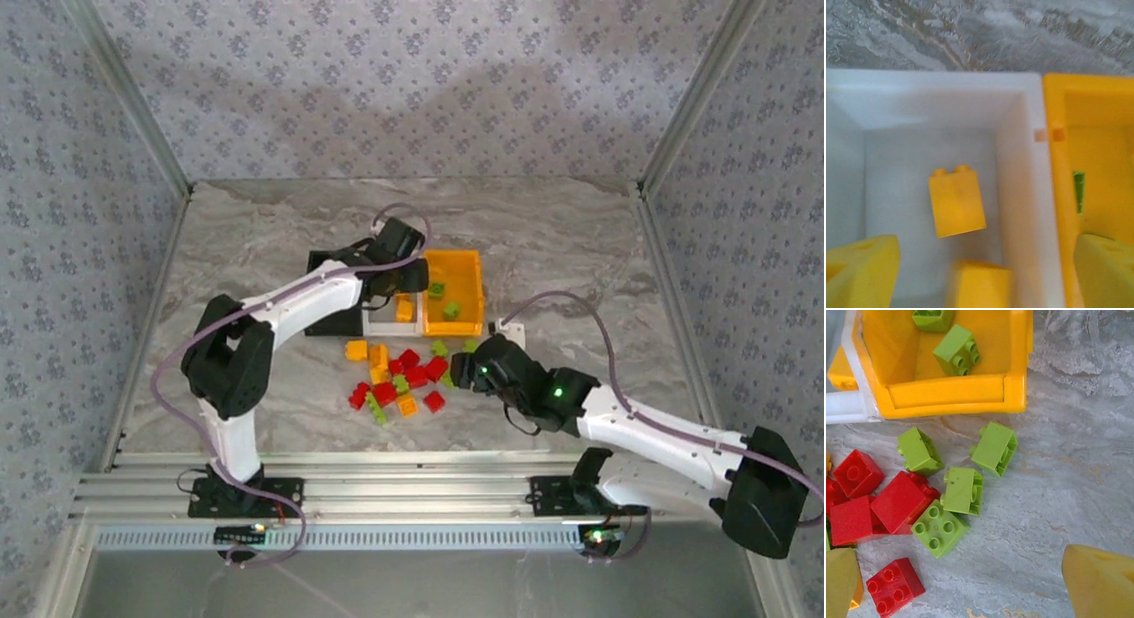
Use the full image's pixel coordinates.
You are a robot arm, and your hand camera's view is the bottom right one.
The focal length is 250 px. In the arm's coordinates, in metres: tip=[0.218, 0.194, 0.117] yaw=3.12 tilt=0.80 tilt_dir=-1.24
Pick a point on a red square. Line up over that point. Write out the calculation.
Red square: at (894, 586)
Going straight down, the gripper lands at: (1006, 549)
Error right in the picture: about -0.081 m
Error up in the picture: about -0.025 m
Picture right, in the arm's axes = (cos(yaw), sin(yaw)) = (cos(3.12), sin(3.12)) = (-1.000, 0.022)
Picture up, in the arm's axes = (-sin(yaw), cos(yaw)) = (-0.022, -1.000)
Move = error right * picture right + error up * picture up = -0.081 * (-1.000, 0.022) + (-0.025) * (-0.022, -1.000) = (0.082, 0.023) m
Goal = tip + move = (0.218, 0.194) + (0.082, 0.023) = (0.300, 0.217) m
Length of the move = sqrt(0.082^2 + 0.023^2) = 0.085 m
Lined up to begin with (within 0.02 m)? 0.085 >= 0.02, so no
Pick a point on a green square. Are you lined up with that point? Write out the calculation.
Green square: at (937, 528)
Going straight down, the gripper lands at: (1006, 549)
Error right in the picture: about -0.045 m
Error up in the picture: about 0.016 m
Picture right, in the arm's axes = (cos(yaw), sin(yaw)) = (cos(3.12), sin(3.12)) = (-1.000, 0.022)
Picture up, in the arm's axes = (-sin(yaw), cos(yaw)) = (-0.022, -1.000)
Move = error right * picture right + error up * picture up = -0.045 * (-1.000, 0.022) + 0.016 * (-0.022, -1.000) = (0.045, -0.017) m
Goal = tip + move = (0.218, 0.194) + (0.045, -0.017) = (0.263, 0.177) m
Length of the move = sqrt(0.045^2 + (-0.017)^2) = 0.048 m
Lined up (within 0.02 m)? 0.048 >= 0.02, so no
